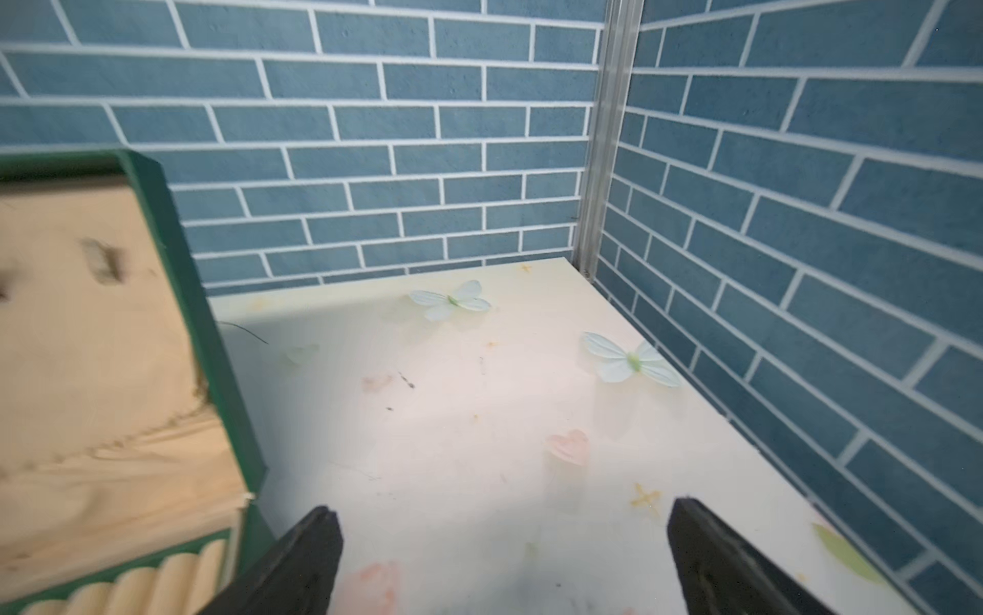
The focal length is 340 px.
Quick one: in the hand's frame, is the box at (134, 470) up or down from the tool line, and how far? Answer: Down by 5.5 cm
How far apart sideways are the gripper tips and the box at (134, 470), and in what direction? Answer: Left by 18.6 cm
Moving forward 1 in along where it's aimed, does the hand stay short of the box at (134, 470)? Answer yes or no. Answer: Yes
